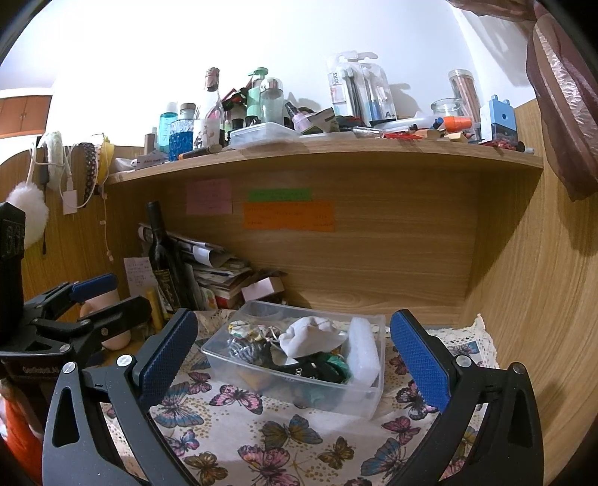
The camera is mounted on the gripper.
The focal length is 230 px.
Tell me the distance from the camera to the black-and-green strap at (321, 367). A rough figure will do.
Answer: Along the camera's viewing axis, the black-and-green strap at (321, 367) is 26 cm out.
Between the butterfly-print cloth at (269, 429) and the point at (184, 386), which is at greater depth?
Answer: Checking the butterfly-print cloth at (269, 429) against the point at (184, 386), the farther from the camera turns out to be the point at (184, 386).
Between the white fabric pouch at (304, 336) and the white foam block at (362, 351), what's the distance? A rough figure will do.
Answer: The white fabric pouch at (304, 336) and the white foam block at (362, 351) sit about 9 cm from each other.
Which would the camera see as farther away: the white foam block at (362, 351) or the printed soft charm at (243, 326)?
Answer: Of the white foam block at (362, 351) and the printed soft charm at (243, 326), the one with the larger depth is the printed soft charm.
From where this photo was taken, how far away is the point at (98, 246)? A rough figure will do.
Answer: Looking through the camera, the point at (98, 246) is about 37 cm away.
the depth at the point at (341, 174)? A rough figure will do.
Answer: From the viewpoint of this photo, the point at (341, 174) is 44 cm away.
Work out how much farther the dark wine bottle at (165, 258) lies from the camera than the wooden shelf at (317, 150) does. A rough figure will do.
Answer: The front-to-back separation from the wooden shelf at (317, 150) back to the dark wine bottle at (165, 258) is 16 cm.
